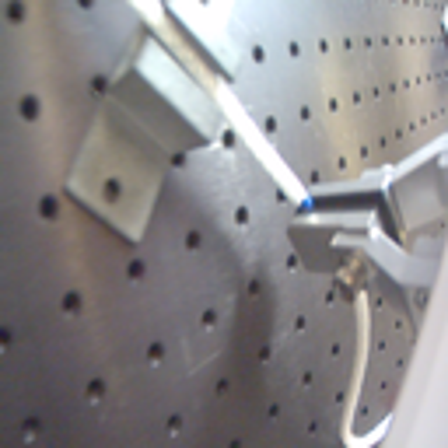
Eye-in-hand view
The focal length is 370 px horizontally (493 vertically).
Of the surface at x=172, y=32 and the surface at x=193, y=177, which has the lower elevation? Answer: the surface at x=193, y=177
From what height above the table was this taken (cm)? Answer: 12.0 cm
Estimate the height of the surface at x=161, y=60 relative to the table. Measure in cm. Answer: 2.9 cm
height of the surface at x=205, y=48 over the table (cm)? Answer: 2.8 cm
